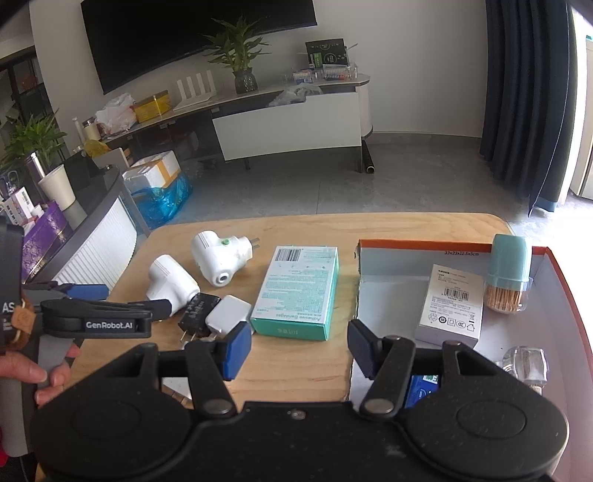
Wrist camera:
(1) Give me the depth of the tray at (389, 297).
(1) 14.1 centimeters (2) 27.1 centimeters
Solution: 2
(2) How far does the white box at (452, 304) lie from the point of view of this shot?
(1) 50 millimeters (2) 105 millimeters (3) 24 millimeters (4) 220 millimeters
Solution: 4
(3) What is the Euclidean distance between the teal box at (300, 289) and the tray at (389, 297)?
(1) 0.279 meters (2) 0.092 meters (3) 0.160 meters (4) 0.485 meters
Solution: 2
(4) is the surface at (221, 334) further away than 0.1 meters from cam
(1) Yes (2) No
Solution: 1
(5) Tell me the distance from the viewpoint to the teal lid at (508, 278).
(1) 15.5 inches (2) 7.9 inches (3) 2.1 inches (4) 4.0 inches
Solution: 2
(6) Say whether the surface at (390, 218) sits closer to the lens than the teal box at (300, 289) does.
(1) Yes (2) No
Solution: 2
